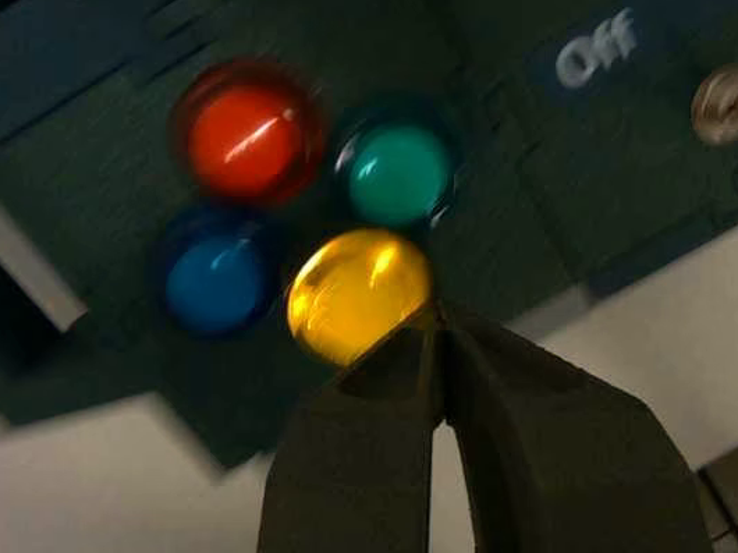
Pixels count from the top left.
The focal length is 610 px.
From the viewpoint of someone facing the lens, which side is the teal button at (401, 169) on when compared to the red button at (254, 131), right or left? Left
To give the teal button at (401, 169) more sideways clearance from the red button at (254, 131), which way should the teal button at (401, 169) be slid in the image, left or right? Right
